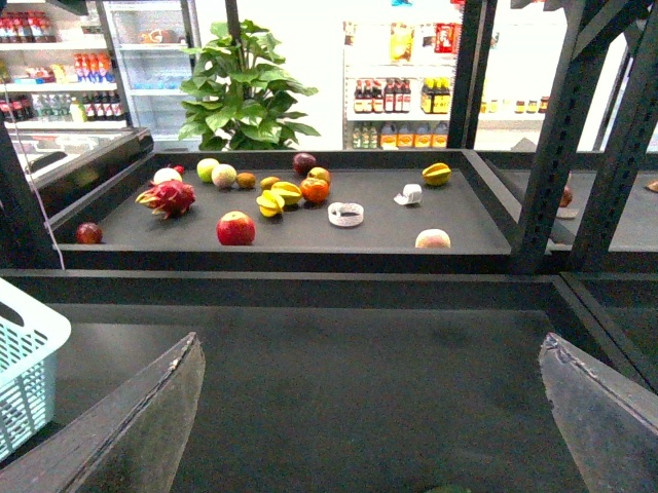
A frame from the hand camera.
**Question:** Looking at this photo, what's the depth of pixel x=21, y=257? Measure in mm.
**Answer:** About 868mm from the camera.

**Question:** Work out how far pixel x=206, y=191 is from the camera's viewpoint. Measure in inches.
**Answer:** 54.2in.

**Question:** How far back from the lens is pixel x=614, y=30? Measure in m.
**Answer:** About 0.552m from the camera.

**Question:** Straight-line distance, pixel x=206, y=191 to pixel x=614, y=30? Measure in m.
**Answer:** Around 1.154m.

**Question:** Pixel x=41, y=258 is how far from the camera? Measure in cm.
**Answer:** Estimated at 86.3cm.

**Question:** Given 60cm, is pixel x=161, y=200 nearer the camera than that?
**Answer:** No.

